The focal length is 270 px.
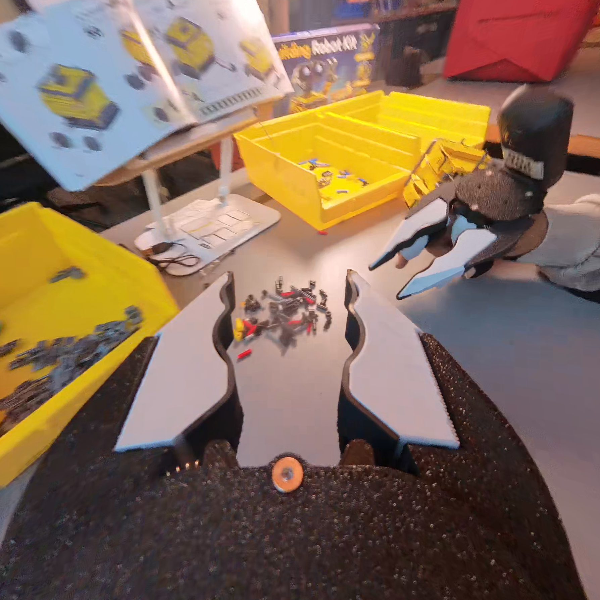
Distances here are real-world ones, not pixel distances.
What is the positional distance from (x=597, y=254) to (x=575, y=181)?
36.9 centimetres

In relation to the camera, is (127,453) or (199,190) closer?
(127,453)

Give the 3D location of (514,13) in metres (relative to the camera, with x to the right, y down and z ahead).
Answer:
(0.567, -0.757, 0.736)

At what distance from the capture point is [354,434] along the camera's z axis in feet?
0.248

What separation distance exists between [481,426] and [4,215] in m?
0.540

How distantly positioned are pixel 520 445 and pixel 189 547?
71mm

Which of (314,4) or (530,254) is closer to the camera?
(530,254)

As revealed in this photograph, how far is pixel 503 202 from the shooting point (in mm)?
262

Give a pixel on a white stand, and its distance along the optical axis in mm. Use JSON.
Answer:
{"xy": [210, 221], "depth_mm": 477}

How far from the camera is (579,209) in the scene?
0.287m

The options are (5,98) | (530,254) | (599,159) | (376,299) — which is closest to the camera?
(376,299)

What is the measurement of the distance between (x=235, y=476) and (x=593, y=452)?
1.046 ft

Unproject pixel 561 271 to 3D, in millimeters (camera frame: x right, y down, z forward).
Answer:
(304, -33, 321)

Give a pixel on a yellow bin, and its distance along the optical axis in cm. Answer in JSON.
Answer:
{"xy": [60, 295], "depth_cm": 38.6}

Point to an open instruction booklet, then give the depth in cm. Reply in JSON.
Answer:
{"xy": [123, 68], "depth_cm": 27.2}

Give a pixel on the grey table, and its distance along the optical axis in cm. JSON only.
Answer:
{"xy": [496, 364], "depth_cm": 28.2}

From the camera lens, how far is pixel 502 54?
787 mm

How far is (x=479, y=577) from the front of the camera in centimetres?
4.0

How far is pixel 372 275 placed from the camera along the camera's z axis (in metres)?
0.385

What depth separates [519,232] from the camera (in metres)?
0.251

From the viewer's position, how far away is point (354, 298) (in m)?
0.117
